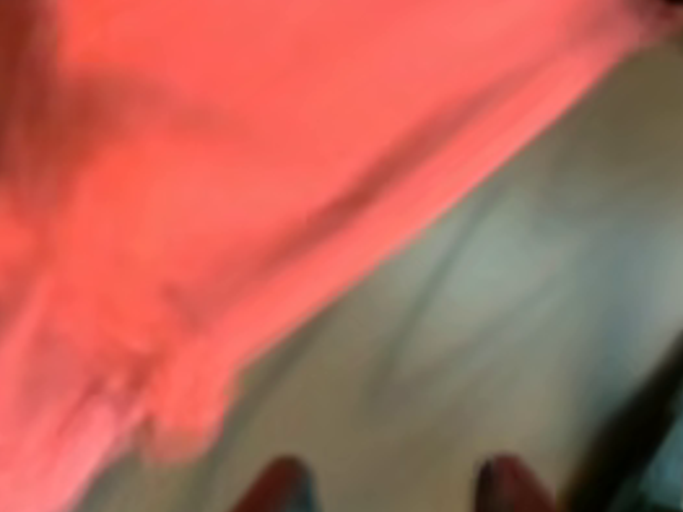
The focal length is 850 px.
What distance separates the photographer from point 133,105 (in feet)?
0.702

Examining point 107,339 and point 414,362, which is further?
point 414,362

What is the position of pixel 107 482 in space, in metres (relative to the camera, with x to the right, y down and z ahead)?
(-0.060, 0.058, 0.226)

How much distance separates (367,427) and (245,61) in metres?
0.144

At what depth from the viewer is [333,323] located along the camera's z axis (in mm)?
291

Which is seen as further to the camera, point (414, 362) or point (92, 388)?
point (414, 362)

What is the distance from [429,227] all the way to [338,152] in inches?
2.55

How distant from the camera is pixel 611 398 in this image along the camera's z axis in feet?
1.678

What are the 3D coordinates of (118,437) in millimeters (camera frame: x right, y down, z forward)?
(-58, 47, 227)

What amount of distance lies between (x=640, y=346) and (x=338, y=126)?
343 millimetres

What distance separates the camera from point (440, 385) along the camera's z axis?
13.80 inches

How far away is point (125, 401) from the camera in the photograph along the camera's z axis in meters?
0.226

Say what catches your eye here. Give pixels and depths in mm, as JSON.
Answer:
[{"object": "shirt", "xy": [79, 120], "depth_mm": 203}]

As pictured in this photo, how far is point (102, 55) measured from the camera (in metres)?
0.205

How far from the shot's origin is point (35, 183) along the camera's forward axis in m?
0.193

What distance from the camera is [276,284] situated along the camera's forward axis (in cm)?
26.5

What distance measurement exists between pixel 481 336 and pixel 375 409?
0.079 m

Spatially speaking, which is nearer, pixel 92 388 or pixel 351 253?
pixel 92 388
